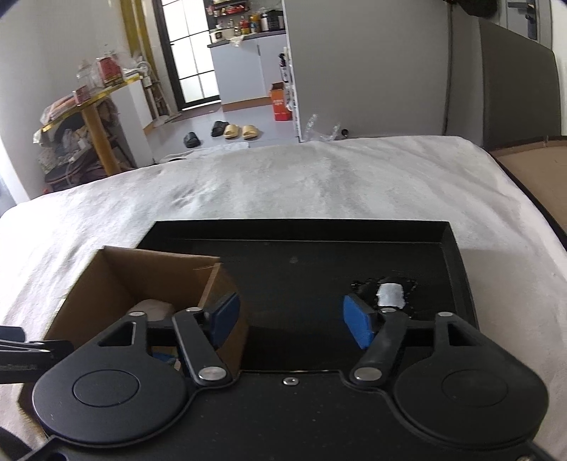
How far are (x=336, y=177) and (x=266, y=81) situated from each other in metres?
2.137

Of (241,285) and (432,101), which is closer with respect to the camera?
(241,285)

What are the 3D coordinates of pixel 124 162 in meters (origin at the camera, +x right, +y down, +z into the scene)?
(-1.035, -0.441, 1.357)

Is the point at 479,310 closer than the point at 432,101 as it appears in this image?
Yes

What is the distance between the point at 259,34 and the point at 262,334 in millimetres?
2446

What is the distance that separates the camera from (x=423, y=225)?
0.271 meters

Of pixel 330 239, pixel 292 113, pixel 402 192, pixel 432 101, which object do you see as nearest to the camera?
pixel 330 239

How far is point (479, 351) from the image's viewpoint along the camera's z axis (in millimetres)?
56

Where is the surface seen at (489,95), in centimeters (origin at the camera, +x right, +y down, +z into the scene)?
(46.3, -32.2, 42.2)

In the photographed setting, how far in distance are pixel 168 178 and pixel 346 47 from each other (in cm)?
109.3

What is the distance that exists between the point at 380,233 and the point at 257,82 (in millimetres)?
2339

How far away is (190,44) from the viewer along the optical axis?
216.0 centimetres

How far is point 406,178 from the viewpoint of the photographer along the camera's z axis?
392 mm

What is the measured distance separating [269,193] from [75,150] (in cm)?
131.3

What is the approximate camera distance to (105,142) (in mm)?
878

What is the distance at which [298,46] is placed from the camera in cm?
105.4

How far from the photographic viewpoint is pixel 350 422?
0.136 ft

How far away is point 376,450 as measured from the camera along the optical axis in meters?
0.034

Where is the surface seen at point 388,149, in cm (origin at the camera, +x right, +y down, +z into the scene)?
(18.6, -16.2, 46.5)

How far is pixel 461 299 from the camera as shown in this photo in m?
0.206

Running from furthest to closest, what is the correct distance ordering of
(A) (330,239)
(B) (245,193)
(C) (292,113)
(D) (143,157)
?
1. (C) (292,113)
2. (D) (143,157)
3. (B) (245,193)
4. (A) (330,239)

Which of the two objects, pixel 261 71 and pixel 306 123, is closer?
pixel 306 123

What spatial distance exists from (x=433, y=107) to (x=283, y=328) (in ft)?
4.903
